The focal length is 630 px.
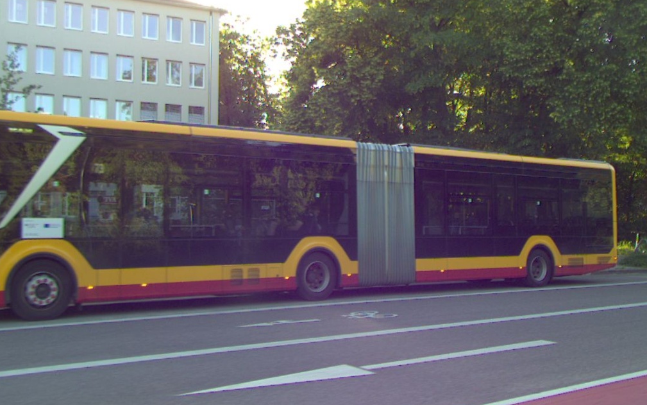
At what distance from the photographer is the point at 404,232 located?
1408cm

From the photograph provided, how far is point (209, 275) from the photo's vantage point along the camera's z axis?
449 inches

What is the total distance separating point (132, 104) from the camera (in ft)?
151

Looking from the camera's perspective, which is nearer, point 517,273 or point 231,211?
point 231,211

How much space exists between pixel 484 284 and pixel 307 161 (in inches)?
221

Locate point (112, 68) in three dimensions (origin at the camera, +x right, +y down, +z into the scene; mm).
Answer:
(-15409, -9345, 45554)

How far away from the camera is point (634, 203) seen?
41119mm

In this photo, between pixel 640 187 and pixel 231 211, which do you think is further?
pixel 640 187

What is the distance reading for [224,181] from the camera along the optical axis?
38.0ft

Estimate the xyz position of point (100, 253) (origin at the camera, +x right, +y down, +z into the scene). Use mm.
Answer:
(-3676, 812, 10292)

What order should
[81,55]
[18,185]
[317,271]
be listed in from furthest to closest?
1. [81,55]
2. [317,271]
3. [18,185]

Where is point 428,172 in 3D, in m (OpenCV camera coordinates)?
(2.39, -0.66, 14.61)

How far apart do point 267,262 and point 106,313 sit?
323 cm

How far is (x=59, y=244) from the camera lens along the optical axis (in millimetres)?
9981

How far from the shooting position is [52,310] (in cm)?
997

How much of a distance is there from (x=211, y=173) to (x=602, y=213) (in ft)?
37.2

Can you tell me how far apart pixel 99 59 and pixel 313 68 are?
93.4ft

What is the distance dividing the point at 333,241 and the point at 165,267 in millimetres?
3583

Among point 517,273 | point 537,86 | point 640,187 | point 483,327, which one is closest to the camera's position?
point 483,327

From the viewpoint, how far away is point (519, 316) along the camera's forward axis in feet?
31.4

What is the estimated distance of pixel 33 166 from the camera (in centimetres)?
979

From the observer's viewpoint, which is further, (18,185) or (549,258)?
(549,258)

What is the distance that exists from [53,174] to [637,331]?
10.3 m
